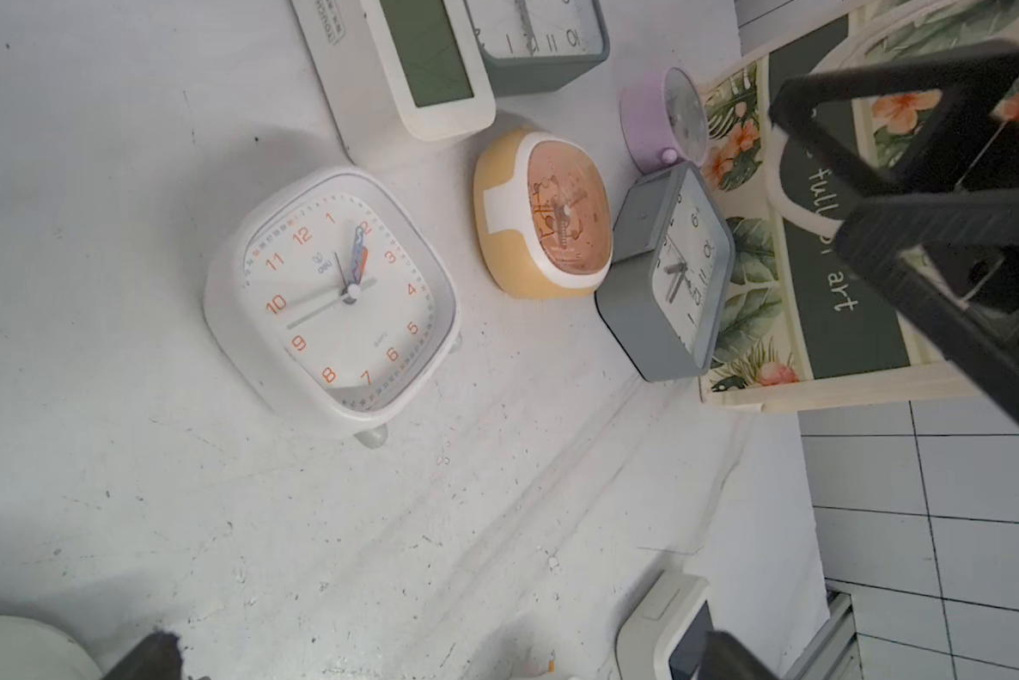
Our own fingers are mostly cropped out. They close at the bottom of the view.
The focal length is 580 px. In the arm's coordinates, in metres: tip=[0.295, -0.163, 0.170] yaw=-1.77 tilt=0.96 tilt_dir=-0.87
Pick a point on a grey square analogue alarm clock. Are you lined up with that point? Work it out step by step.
Grey square analogue alarm clock: at (674, 239)
Going straight down, the gripper lands at: (140, 559)
Offset right in the picture ≈ 0.331 m
Offset up in the picture ≈ 0.182 m
Picture right, in the arm's axes = (cos(yaw), sin(yaw)) = (cos(-1.77), sin(-1.77)) = (-0.198, -0.980)
Picture up, in the arm's axes = (-sin(yaw), cos(yaw)) = (0.980, -0.198)
Move = offset right × picture right + offset up × picture up = 0.331 × (-0.198, -0.980) + 0.182 × (0.980, -0.198) = (0.113, -0.360) m
Target = tip + move = (0.295, -0.163) + (0.113, -0.360) = (0.408, -0.523) m
Distance to move = √(0.113² + (-0.360)²) = 0.377 m
Lined up (within 0.02 m)? 0.377 ≥ 0.02, so no
